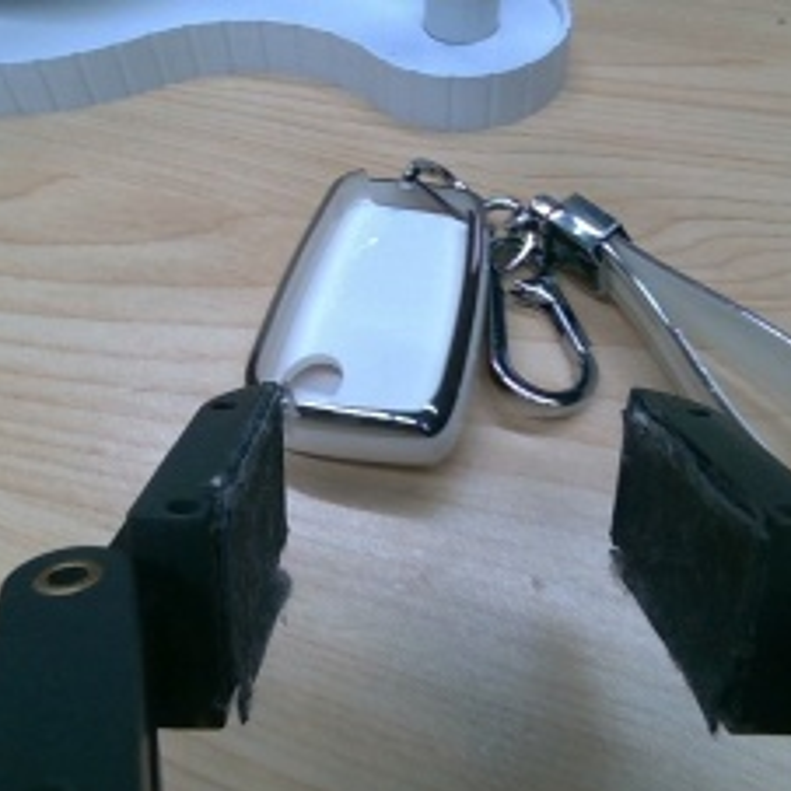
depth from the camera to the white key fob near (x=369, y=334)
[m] 0.145 m.
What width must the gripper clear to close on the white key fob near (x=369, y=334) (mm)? 40 mm.
